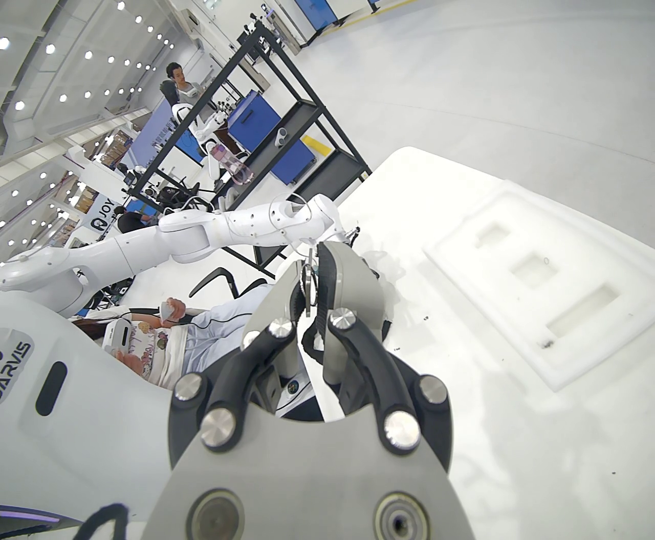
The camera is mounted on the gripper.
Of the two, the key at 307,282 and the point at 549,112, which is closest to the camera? The key at 307,282 is closest.
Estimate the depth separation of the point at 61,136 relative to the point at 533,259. My estimate is 4.13 m.
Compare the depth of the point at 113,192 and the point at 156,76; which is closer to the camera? The point at 113,192 is in front.
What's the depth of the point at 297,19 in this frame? The point at 297,19 sits about 5.09 m away.
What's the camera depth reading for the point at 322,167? About 1.48 m.
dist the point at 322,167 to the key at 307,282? Roughly 1.48 m in a straight line.
